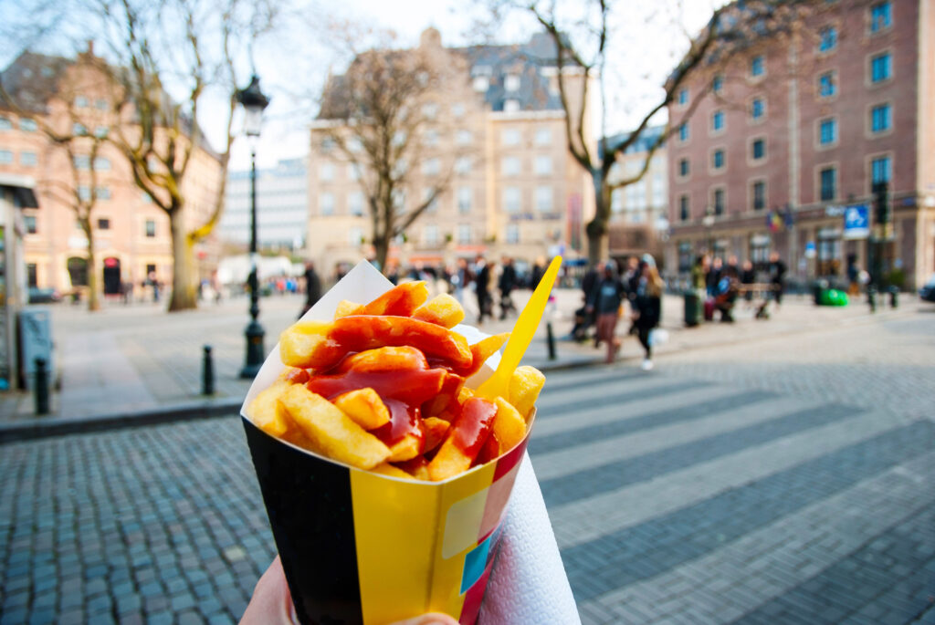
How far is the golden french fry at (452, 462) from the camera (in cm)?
73.3
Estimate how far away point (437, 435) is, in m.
0.813
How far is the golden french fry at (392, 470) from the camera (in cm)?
70.1
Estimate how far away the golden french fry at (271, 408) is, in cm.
76.5
